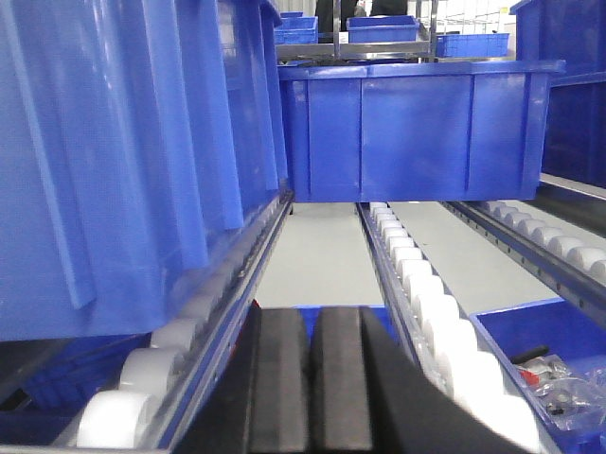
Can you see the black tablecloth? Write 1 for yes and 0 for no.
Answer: 0
Compute the depth of the blue bin located at (115, 161) in camera coordinates. Measure in centimetres. Number only.
Answer: 19.0
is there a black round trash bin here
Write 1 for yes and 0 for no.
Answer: 0
Can you see the roller tracks? Write 1 for yes and 0 for no.
Answer: 1
